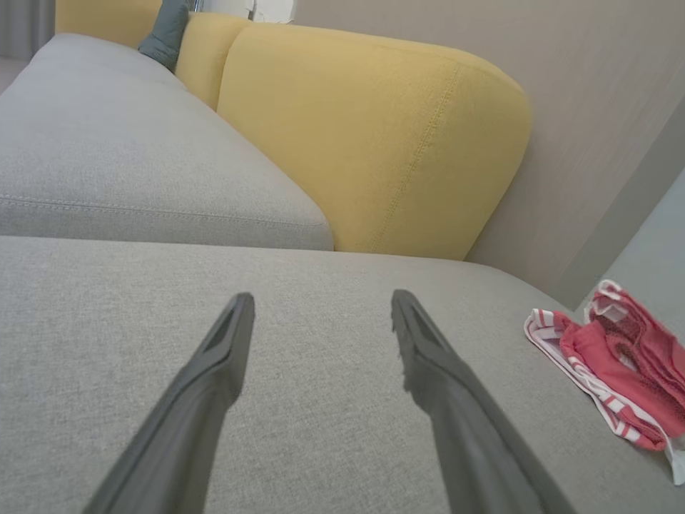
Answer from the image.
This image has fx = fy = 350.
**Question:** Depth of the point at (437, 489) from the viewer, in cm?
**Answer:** about 18.1 centimetres

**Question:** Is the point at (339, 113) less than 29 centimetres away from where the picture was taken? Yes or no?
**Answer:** no

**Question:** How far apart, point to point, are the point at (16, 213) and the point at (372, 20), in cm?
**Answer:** about 117.2 centimetres

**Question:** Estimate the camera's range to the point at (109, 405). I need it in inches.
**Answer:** about 6.1 inches

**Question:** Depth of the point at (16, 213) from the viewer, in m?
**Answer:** about 0.354 metres

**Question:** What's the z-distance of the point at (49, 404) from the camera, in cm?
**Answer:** about 14.4 centimetres

